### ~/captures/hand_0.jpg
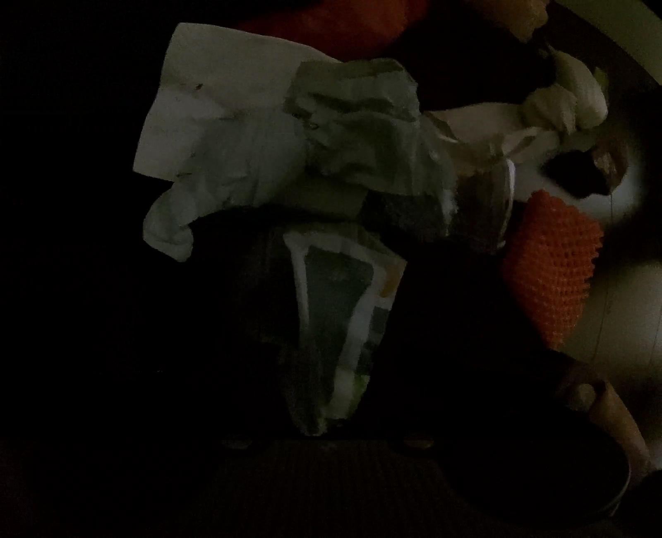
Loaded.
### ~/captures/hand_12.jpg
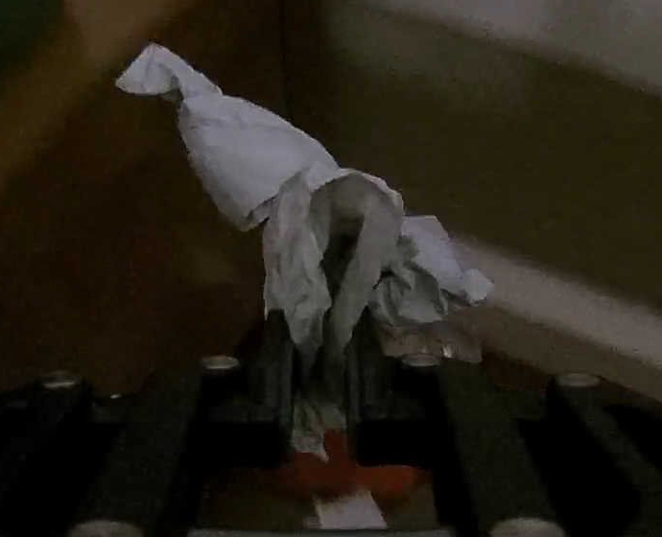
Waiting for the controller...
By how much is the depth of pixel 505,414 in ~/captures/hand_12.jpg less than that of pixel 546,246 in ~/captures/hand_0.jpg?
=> 3.4 inches.
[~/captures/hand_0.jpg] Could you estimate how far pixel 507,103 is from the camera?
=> 6.8 inches.
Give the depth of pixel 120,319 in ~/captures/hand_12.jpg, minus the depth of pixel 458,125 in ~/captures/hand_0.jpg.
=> 8.5 inches.
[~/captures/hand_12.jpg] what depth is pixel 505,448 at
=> 3.0 inches.
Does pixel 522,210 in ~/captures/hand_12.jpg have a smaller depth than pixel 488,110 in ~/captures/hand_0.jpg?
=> No.
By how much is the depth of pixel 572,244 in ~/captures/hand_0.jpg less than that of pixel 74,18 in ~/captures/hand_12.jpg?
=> 5.7 inches.
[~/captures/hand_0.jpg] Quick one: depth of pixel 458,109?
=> 6.8 inches.
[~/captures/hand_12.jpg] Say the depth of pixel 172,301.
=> 17.5 inches.
